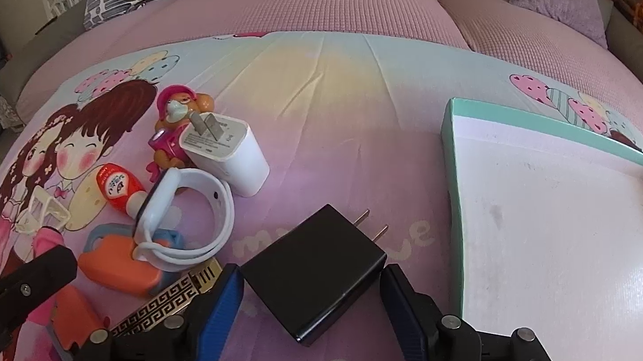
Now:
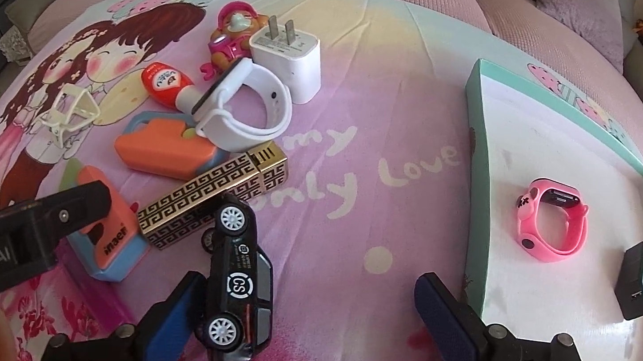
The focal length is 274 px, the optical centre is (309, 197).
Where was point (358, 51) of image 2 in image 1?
[310, 115]
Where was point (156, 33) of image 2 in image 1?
[113, 121]
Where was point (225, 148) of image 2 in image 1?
[169, 270]
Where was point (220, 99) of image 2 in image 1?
[145, 230]
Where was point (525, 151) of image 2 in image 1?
[517, 197]
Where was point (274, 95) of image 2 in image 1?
[216, 195]
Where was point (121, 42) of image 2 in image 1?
[84, 133]
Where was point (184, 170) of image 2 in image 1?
[138, 292]
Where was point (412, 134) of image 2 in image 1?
[374, 214]
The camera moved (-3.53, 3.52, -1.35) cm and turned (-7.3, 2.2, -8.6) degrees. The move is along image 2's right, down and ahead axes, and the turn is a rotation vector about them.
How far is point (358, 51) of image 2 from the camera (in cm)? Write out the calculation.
Match in image 1: (310, 115)
Lens distortion: too large to triangulate
Depth ~ 19.5 cm
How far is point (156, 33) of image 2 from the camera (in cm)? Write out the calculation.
Match in image 1: (113, 121)
Lens distortion: too large to triangulate
Depth ~ 21.2 cm
